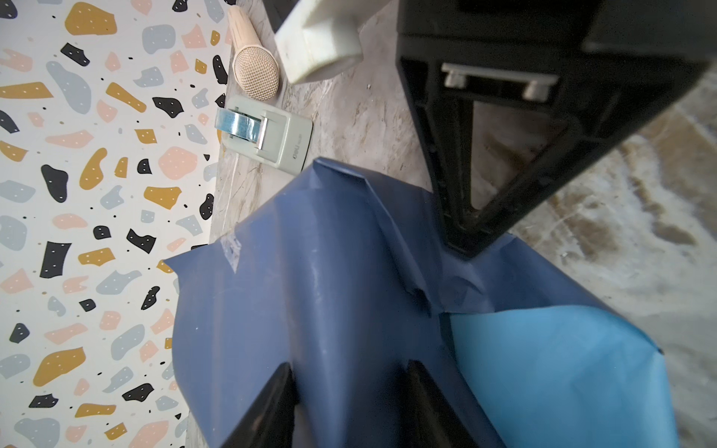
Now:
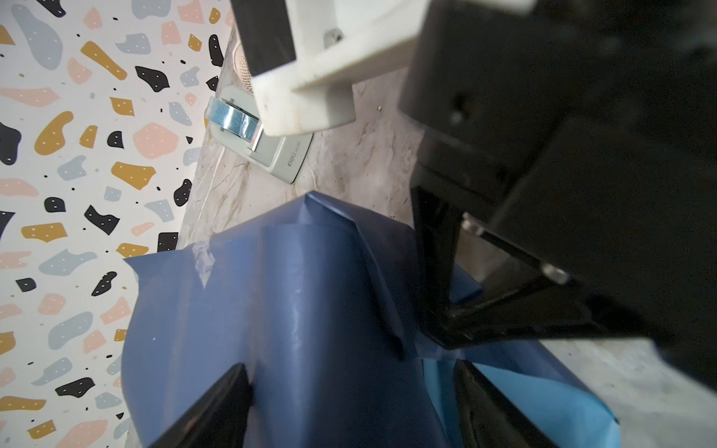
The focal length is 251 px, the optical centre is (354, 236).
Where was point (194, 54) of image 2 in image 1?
[201, 77]
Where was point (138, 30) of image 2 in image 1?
[151, 64]
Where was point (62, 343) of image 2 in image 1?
[122, 354]
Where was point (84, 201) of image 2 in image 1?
[125, 225]
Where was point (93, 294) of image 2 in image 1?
[142, 308]
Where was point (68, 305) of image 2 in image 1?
[123, 320]
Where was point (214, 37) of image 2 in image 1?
[217, 57]
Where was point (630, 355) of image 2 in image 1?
[624, 265]
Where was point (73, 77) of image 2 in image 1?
[103, 117]
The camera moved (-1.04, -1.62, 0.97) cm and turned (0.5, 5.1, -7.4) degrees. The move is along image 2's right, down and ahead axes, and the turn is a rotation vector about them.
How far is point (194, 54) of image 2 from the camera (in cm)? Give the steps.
Same point in image 1: (201, 77)
Lens distortion: small, but non-square pixels can throw off triangulation
Estimated depth: about 44.4 cm
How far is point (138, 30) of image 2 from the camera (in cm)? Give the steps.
Same point in image 1: (151, 64)
Lens distortion: small, but non-square pixels can throw off triangulation
Estimated depth: about 39.2 cm
